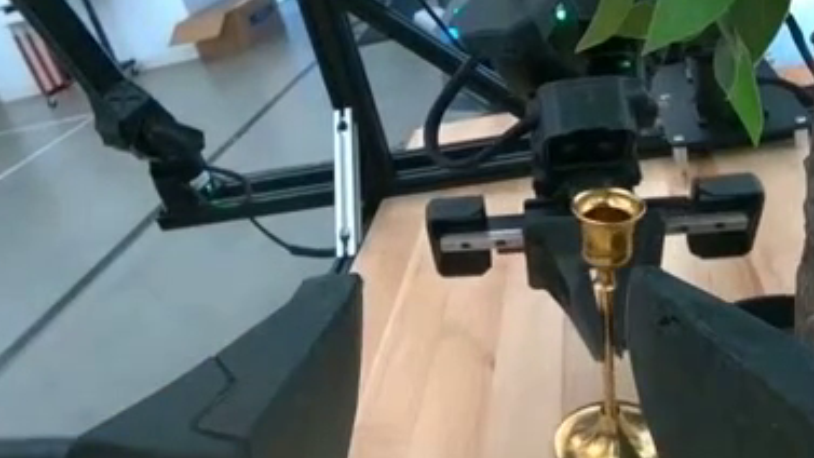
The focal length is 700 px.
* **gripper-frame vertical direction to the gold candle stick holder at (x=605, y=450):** Down.
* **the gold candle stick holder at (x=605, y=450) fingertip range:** 323 mm.
